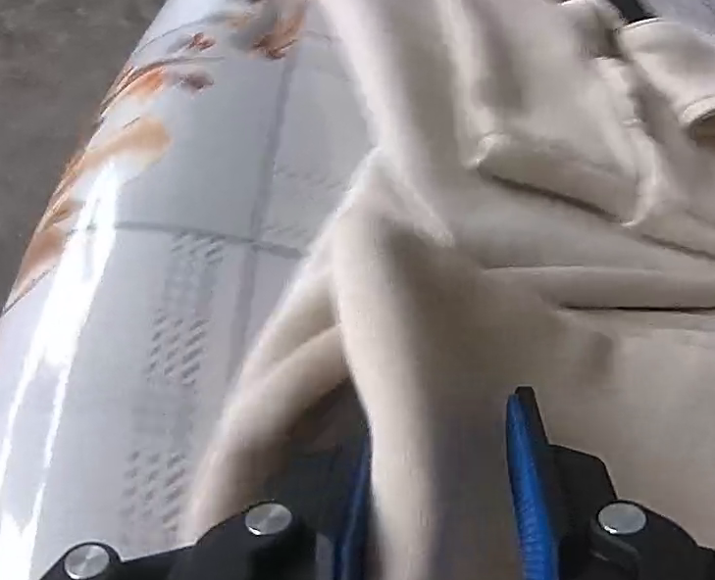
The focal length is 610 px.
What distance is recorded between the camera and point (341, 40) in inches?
7.60

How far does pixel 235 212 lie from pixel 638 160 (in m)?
0.14

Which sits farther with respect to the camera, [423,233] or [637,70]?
[637,70]

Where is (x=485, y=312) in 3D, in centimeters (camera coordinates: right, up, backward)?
(2.9, -0.5, -13.5)

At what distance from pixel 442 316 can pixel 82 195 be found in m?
0.11

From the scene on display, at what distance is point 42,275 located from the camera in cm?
14.9

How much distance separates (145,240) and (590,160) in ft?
0.45

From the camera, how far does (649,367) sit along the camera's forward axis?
15.5cm

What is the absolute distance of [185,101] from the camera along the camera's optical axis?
17.8cm

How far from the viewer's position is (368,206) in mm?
153

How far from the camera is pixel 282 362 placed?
0.398ft

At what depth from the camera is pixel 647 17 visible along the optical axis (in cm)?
23.5

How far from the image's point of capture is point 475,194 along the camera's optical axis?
0.16 meters

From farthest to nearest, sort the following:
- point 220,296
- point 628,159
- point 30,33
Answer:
point 30,33, point 628,159, point 220,296

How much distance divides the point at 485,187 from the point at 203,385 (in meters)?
0.10

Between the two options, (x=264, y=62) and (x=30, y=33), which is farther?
(x=30, y=33)

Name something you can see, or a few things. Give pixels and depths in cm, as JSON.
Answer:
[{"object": "jacket", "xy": [641, 401], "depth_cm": 14.9}]

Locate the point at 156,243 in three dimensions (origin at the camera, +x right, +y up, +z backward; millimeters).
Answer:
(-52, 11, -150)
